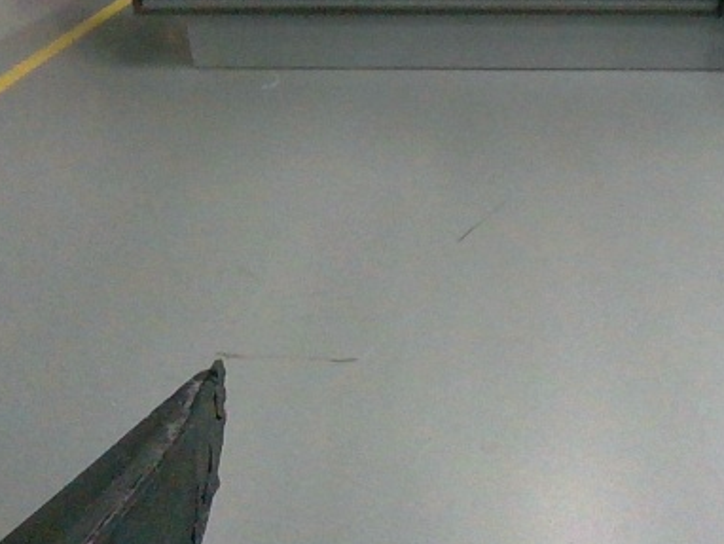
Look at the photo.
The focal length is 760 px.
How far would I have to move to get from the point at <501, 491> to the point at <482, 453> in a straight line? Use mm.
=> ~57 millimeters
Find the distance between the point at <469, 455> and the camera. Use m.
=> ~0.878 meters
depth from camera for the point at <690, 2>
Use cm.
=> ~155.4 centimeters
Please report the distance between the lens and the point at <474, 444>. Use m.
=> ~0.890 meters
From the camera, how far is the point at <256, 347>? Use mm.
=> ~1061 millimeters
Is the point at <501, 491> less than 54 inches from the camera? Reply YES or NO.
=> YES
